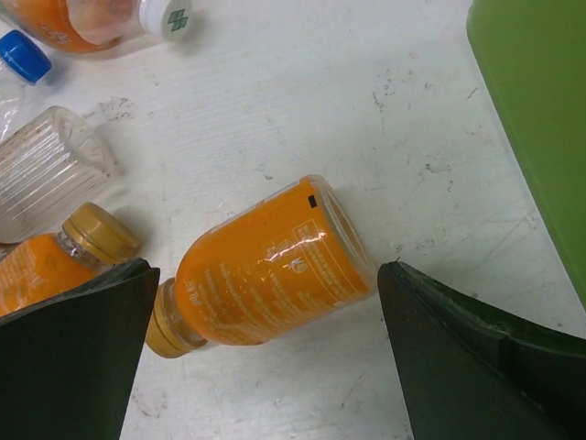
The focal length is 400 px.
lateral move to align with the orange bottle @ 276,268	0.004 m right
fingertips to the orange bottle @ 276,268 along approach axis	0.011 m
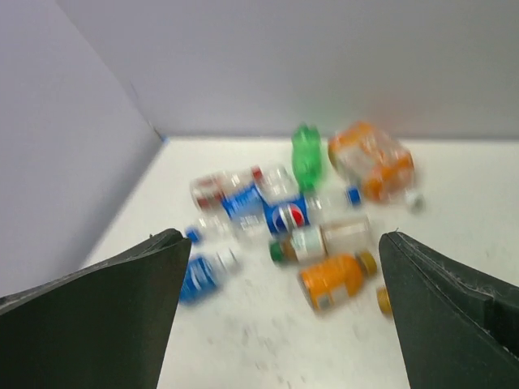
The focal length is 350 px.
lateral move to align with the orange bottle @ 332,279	0.064 m right
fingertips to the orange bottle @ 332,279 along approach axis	0.151 m
